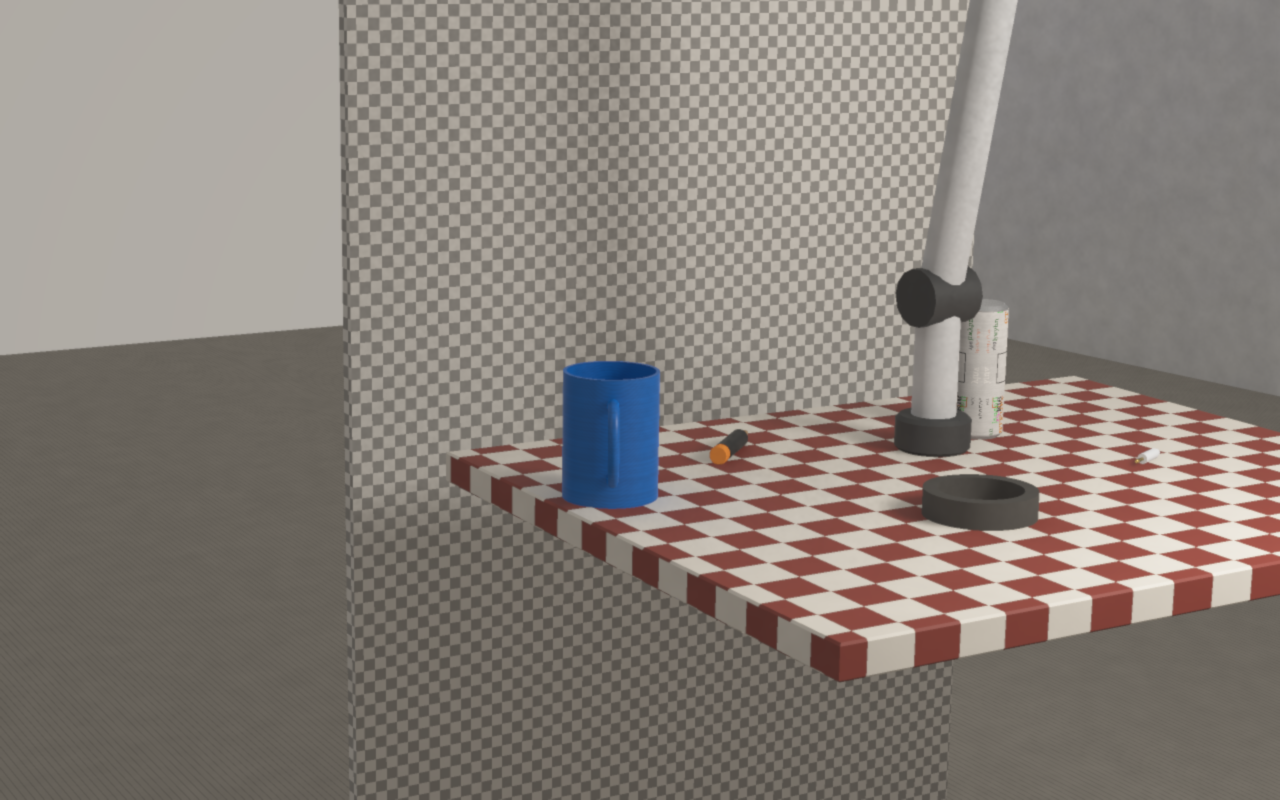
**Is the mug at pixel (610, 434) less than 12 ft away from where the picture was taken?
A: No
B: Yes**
B

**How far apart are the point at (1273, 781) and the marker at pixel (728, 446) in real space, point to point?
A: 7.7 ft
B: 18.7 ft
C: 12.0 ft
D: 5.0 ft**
D

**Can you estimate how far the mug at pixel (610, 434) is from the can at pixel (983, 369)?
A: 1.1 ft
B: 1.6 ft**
B

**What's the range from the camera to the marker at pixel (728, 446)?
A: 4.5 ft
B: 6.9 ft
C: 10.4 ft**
B

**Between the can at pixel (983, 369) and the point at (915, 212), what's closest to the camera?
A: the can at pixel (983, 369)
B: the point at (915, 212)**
A

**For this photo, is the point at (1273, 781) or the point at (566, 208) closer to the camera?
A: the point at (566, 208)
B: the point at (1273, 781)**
A

